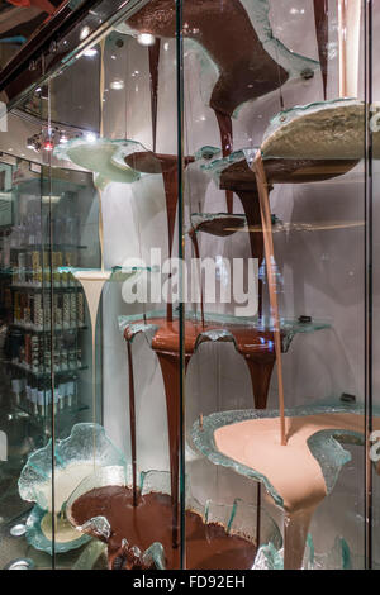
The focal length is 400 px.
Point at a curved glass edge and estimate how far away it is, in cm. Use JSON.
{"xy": [219, 333], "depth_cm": 138.2}
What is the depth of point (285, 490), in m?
0.946
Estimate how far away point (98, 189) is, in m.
2.009
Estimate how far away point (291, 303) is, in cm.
140.4
